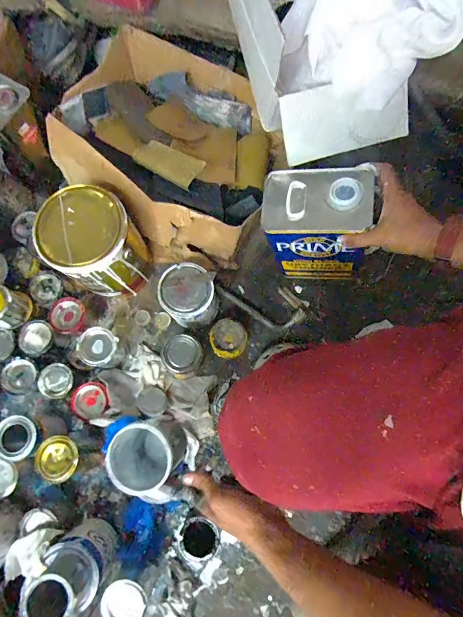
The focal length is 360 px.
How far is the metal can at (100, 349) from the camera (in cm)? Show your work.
Edge pixels: (74, 350), (125, 350)
True size ≈ 10.4 cm
Size in the image = 125 − 74 = 51 px
Distance from the camera = focal length × true size ÷ size in the image = 360 × 10.4 ÷ 51 = 73.4 cm
